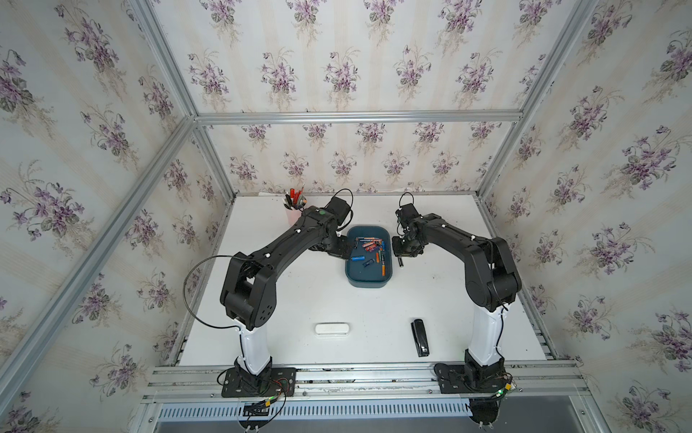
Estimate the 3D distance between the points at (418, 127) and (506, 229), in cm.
57.3
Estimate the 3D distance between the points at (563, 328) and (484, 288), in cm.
54.7
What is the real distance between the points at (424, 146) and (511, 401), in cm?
89.5
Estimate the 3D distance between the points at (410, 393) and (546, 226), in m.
0.71
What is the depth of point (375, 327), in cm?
84.5
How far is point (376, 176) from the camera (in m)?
1.21
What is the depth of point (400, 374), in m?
0.77
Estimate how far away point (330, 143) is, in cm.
108.0
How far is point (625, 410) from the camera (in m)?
0.65
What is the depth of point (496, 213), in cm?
118.3
